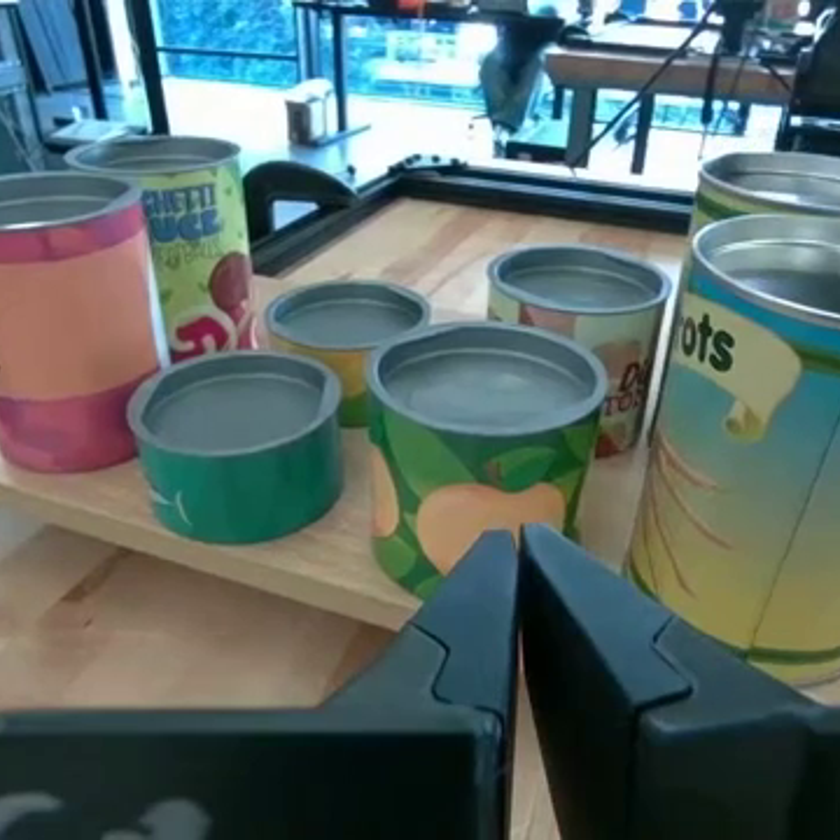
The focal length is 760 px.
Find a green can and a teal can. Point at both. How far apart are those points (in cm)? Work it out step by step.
Green can: at (484, 456), depth ≈ 18.1 cm
Teal can: at (239, 444), depth ≈ 22.9 cm
Difference across the image ≈ 7.2 cm
Depth difference = 22.9 - 18.1 = 4.8 cm
Total distance = √(difference across the image² + depth difference²) = √(7.2² + 4.8²) = 8.7 cm
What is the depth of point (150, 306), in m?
0.25
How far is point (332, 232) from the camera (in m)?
0.60
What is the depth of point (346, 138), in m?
3.59
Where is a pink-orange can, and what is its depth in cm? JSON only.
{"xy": [43, 316], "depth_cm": 22.7}
